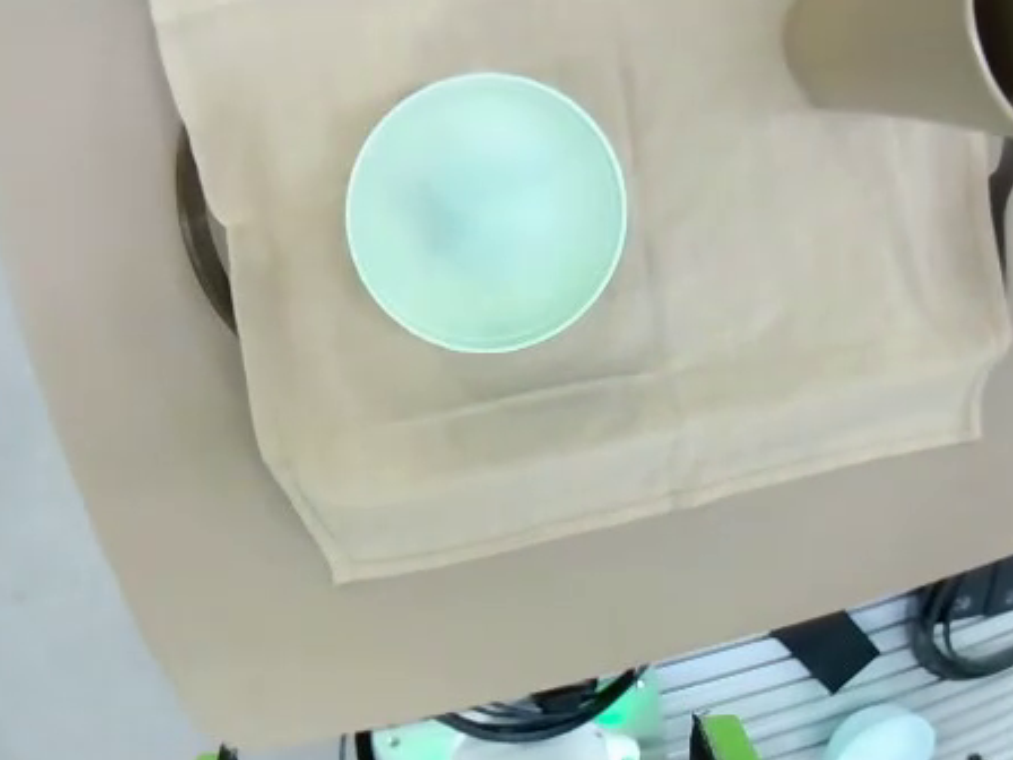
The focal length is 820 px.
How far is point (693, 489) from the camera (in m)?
0.447
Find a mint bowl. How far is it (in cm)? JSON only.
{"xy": [487, 211], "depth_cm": 32.8}
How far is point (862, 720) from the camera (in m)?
0.700
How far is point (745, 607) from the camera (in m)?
0.484
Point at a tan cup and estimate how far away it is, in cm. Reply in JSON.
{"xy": [973, 30], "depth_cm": 20.7}
